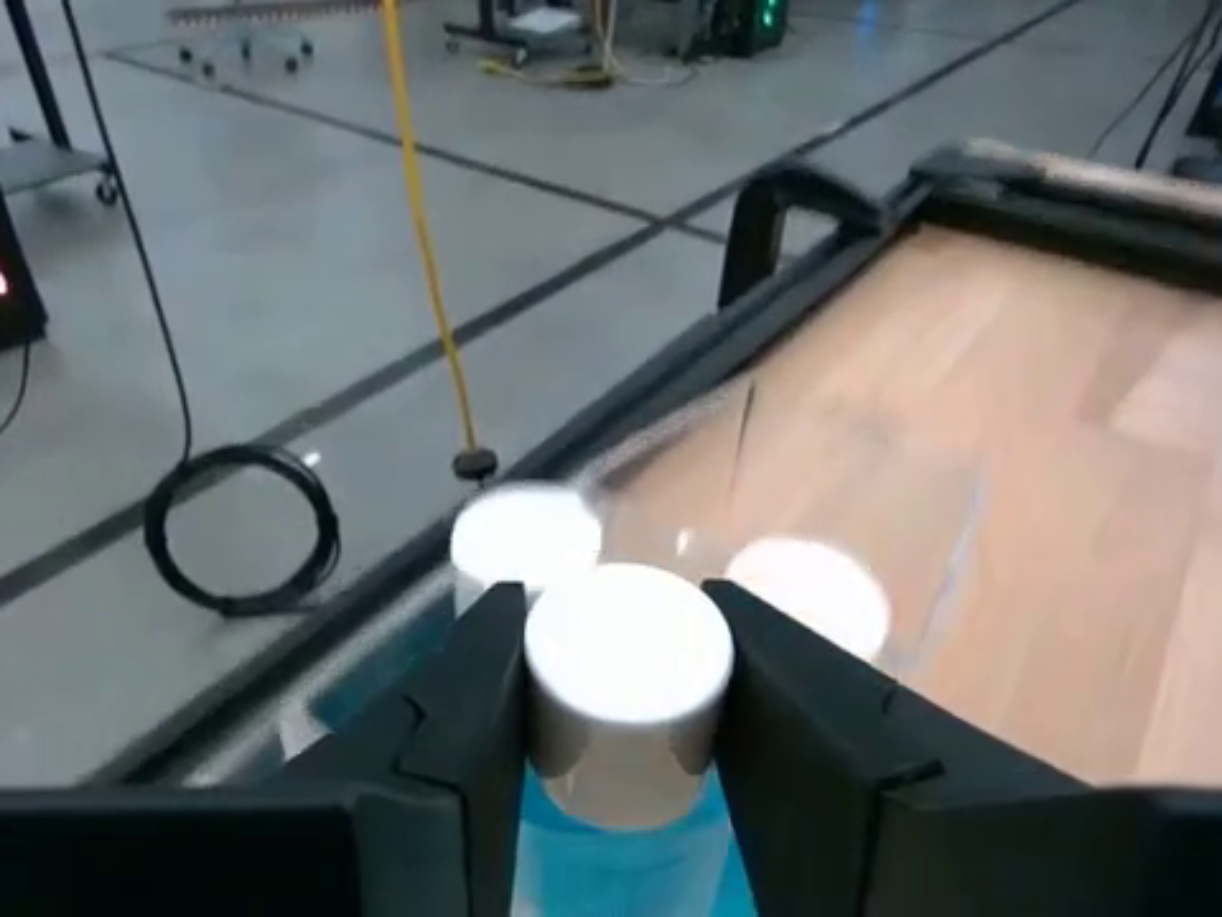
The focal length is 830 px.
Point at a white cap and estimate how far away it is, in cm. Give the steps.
Location: (630, 640)
Edges: (628, 564), (628, 829)
Apparent size = 829 - 564 = 265 px
Real size ≈ 2.9 cm
Distance from the camera = focal length · real size / apparent size = 830 · 2.9 / 265 = 9.1 cm
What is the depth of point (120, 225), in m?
2.560
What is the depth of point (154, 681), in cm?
123.6
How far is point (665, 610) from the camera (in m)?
0.090
